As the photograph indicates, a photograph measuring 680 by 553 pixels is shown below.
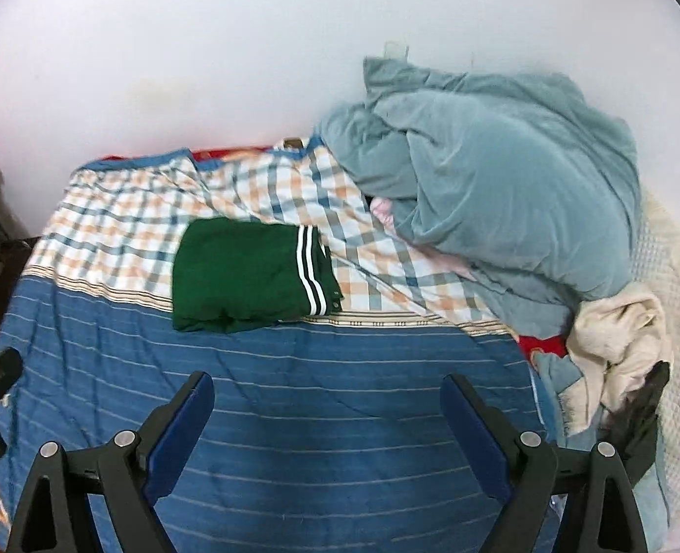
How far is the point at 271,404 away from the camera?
45.5 cm

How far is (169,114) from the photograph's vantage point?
1.035m

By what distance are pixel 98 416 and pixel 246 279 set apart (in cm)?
41.6

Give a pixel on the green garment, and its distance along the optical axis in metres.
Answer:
(250, 280), 0.597 metres

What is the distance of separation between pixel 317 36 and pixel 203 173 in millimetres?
735

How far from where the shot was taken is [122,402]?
0.407 m

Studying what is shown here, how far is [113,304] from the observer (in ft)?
1.735

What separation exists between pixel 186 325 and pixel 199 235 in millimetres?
233

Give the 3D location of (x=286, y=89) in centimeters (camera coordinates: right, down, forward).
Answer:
(-21.9, -79.7, 109.8)

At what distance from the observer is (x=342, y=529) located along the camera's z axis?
330 mm

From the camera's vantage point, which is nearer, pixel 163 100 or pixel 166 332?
pixel 166 332

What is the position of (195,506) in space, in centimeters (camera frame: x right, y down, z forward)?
(-21.6, 34.8, 32.0)

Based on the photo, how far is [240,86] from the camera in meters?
1.040

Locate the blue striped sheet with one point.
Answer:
(280, 400)

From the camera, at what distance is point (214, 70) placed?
0.952m

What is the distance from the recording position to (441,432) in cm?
44.9

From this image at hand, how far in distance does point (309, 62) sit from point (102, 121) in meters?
0.979

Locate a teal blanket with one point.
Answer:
(501,179)

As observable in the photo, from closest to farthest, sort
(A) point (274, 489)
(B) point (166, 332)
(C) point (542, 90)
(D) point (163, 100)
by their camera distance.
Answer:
1. (A) point (274, 489)
2. (B) point (166, 332)
3. (C) point (542, 90)
4. (D) point (163, 100)
